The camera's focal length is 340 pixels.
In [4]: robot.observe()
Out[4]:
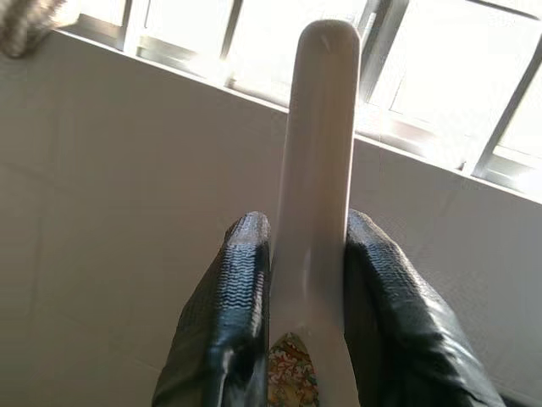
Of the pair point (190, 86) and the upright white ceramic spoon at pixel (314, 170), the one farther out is point (190, 86).
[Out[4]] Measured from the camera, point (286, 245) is 87 mm away.
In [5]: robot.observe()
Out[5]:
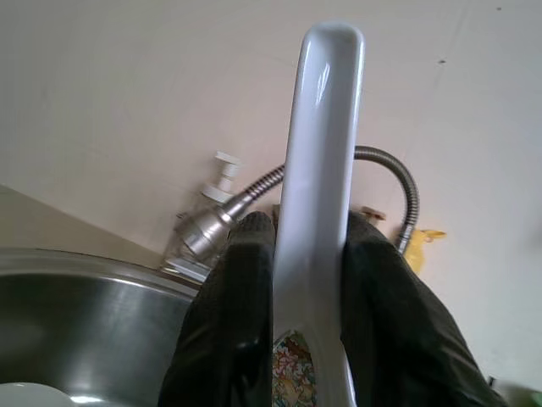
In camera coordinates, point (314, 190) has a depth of 87 mm.
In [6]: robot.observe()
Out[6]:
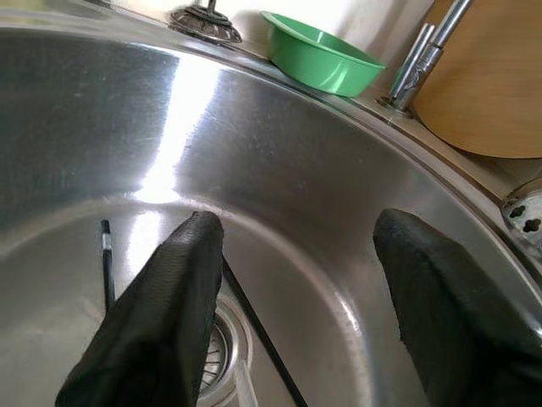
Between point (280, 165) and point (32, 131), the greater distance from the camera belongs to point (280, 165).
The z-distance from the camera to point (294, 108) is 327 mm.
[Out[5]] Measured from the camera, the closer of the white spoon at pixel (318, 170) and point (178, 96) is the white spoon at pixel (318, 170).
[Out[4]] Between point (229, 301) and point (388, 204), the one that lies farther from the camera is point (388, 204).
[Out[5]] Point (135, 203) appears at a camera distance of 531 mm.
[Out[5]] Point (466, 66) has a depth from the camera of 506 mm.
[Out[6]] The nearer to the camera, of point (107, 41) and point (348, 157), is point (107, 41).
